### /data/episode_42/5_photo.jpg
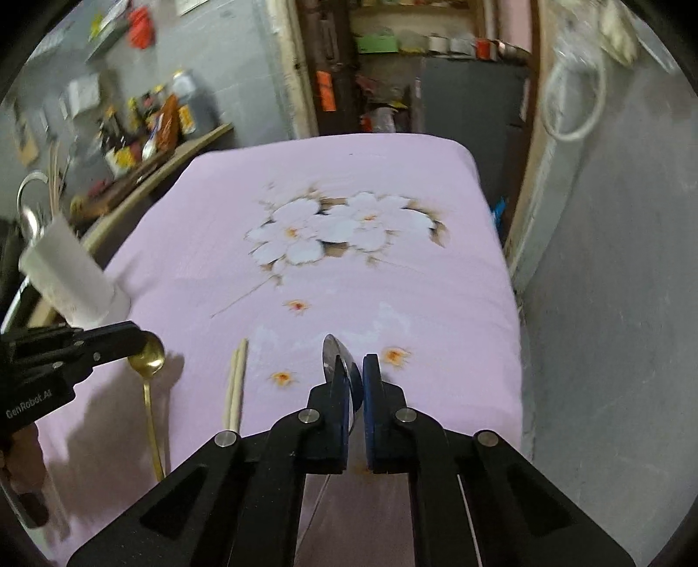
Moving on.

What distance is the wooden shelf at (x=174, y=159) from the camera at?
0.518 m.

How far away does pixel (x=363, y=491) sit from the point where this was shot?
0.105 m.

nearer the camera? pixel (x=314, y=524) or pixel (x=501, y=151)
Pixel (x=314, y=524).

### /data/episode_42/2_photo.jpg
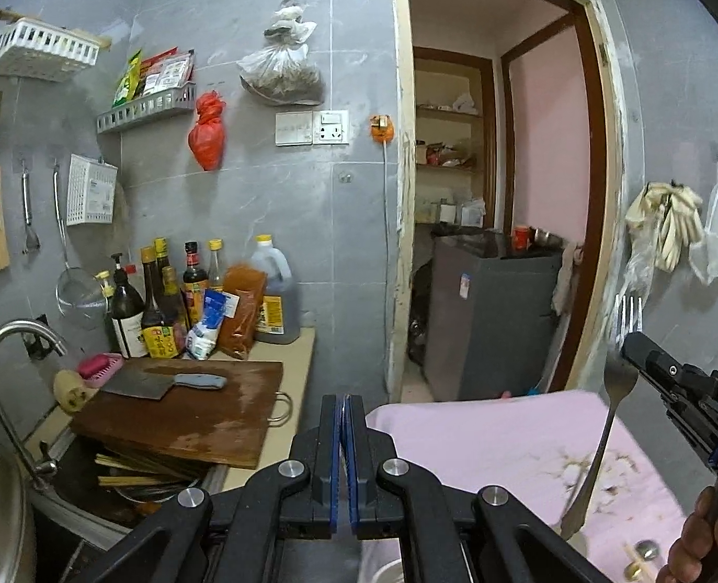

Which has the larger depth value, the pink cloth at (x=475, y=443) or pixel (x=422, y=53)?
Pixel (x=422, y=53).

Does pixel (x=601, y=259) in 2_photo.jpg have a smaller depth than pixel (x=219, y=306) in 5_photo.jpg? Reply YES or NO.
NO.

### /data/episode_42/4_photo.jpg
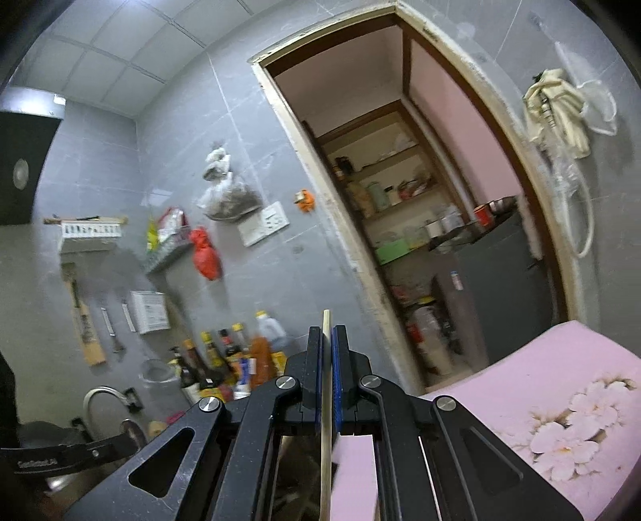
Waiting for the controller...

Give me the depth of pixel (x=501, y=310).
0.924 m.

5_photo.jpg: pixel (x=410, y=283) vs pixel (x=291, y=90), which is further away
Pixel (x=291, y=90).

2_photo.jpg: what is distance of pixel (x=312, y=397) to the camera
0.902 m.

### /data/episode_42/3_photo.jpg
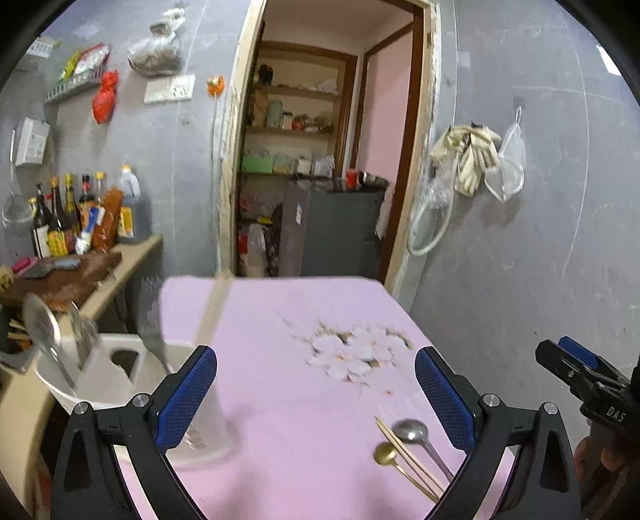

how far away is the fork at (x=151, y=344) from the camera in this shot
0.169 m.

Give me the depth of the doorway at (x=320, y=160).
1.878 m.

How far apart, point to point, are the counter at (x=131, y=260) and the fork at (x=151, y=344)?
0.518 m.

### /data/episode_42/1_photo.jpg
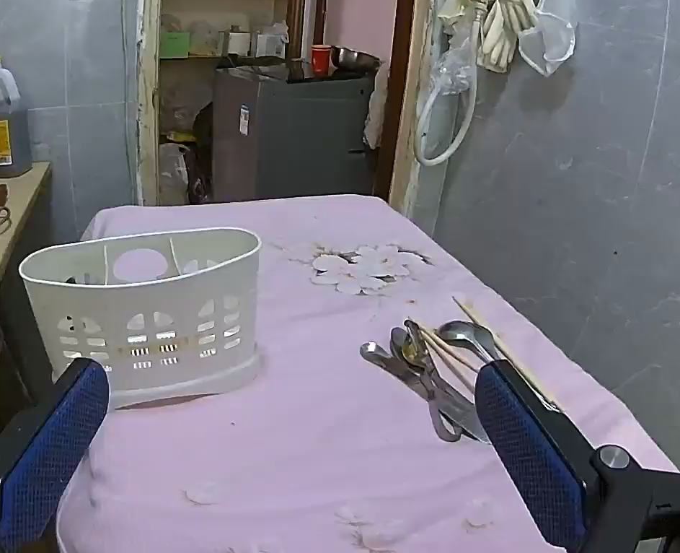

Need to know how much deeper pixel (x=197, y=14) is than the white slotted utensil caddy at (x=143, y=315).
1.590 m.

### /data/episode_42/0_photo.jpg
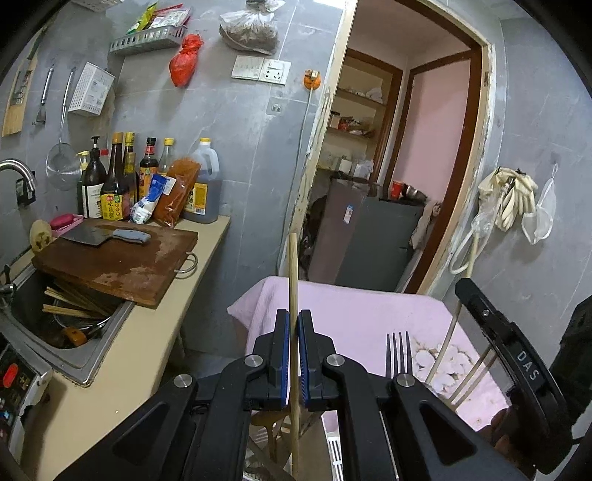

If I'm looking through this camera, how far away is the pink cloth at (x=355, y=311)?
0.439 m.

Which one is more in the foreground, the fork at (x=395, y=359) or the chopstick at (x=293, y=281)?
The chopstick.

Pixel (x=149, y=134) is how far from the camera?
0.568 m.

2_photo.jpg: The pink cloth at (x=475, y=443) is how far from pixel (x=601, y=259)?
0.831 m.

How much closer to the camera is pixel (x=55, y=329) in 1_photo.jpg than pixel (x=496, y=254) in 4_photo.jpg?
0.637 m.

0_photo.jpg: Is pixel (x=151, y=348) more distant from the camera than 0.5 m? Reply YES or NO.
NO.

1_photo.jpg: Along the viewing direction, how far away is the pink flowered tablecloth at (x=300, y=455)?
0.320 m.

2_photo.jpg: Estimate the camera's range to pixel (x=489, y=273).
1.189 m.

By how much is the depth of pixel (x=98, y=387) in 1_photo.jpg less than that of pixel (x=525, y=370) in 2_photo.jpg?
1.279 m.

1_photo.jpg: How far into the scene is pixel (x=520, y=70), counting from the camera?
0.943 m.

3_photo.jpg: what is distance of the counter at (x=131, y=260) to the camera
0.528 m.

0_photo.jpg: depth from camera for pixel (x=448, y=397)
0.268 m.

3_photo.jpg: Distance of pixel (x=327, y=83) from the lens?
1.601 m.

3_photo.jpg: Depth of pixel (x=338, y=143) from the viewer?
1.834 m.

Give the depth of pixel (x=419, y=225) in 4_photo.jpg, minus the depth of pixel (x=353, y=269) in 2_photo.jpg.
1.127 m.

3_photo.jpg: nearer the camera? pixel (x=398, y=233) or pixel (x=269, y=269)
Pixel (x=398, y=233).

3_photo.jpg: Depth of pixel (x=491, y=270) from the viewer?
0.672 m.

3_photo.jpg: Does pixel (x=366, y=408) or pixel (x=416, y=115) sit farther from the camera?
Pixel (x=416, y=115).

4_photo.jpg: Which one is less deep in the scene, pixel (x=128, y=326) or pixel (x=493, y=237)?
Pixel (x=128, y=326).

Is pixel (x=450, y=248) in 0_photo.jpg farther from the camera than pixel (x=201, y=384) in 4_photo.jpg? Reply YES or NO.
YES.

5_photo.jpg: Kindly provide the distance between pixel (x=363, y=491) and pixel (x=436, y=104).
1.123 m.

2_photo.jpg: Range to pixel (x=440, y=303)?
1.582 m.

